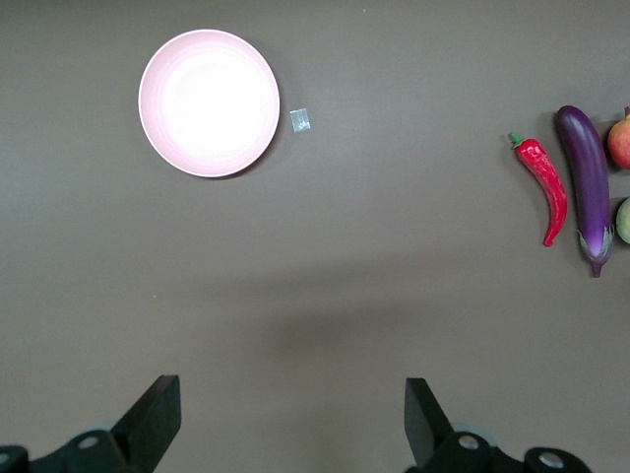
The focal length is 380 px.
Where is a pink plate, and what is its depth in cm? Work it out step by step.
Pixel: (209, 98)
Edges: (209, 30), (209, 176)
Size in pixels = 176 - 30 = 146 px
Physical size: about 19.8 cm
Depth = focal length * physical size / size in pixels = 380 * 19.8 / 146 = 51.5 cm
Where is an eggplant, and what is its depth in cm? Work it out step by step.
Pixel: (583, 143)
Edges: (574, 107), (605, 261)
Size in pixels = sqrt((605 - 574)^2 + (261 - 107)^2) = 157 px
Physical size: about 22.3 cm
Depth = focal length * physical size / size in pixels = 380 * 22.3 / 157 = 54.0 cm
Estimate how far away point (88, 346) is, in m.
0.609
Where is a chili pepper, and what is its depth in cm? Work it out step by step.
Pixel: (533, 155)
Edges: (529, 139), (558, 231)
Size in pixels = sqrt((558 - 529)^2 + (231 - 139)^2) = 96 px
Physical size: about 14.1 cm
Depth = focal length * physical size / size in pixels = 380 * 14.1 / 96 = 55.8 cm
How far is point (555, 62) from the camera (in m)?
0.531
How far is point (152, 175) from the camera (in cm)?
56.8
